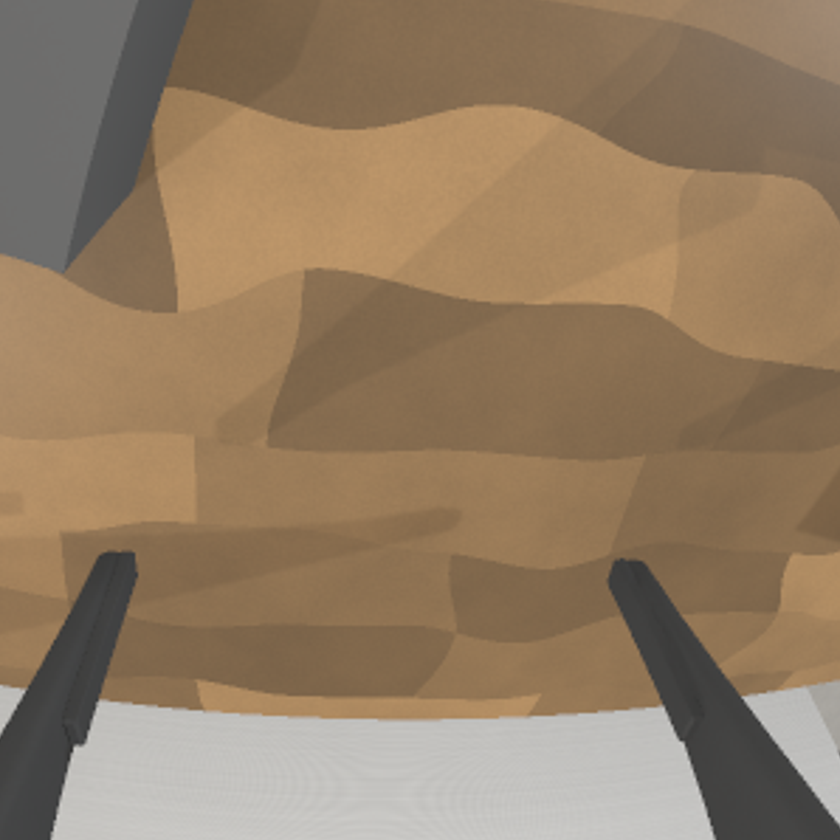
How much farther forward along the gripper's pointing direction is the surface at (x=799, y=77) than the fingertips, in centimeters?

1.7 centimeters

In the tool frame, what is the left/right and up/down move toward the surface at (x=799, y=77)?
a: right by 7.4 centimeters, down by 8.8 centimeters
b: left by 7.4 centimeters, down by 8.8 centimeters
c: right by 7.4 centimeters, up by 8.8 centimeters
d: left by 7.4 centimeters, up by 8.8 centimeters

c

